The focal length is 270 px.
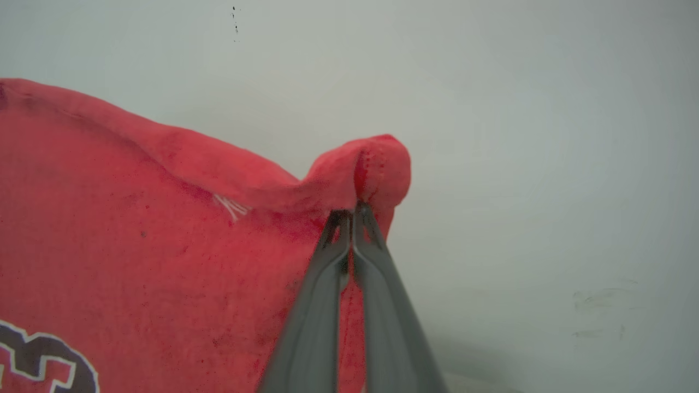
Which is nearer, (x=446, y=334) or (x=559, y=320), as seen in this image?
(x=559, y=320)

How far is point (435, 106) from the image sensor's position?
0.367m

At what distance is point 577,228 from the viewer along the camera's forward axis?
15.50 inches

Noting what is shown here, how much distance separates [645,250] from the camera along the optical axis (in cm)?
38.2

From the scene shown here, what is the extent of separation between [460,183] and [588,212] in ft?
0.610

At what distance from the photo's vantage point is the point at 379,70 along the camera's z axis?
36.4cm

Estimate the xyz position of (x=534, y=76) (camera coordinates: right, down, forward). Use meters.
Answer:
(0.228, -0.144, 0.321)

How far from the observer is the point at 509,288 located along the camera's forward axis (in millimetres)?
477

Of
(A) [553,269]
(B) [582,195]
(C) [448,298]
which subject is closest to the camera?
(B) [582,195]

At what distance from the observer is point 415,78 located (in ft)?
1.172

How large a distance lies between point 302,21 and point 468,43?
8.66 inches

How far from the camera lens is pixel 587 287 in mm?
435

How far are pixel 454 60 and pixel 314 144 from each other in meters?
0.234

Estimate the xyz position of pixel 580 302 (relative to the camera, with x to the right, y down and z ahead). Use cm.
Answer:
(40.8, 19.2, 45.3)

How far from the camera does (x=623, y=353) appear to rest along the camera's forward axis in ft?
1.584

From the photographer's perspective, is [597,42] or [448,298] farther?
[448,298]

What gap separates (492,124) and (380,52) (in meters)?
0.178
